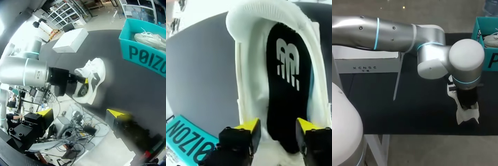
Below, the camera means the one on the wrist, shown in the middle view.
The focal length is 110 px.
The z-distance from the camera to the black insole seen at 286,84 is 12.9 cm.
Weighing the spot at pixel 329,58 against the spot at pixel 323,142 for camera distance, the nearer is the spot at pixel 323,142.
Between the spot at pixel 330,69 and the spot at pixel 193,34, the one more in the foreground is the spot at pixel 330,69.
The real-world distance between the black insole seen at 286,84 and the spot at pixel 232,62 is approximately 11.9 cm.
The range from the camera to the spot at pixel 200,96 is 31.0 cm.
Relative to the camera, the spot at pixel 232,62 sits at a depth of 21.2 cm.
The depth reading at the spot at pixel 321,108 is 8.5 cm.
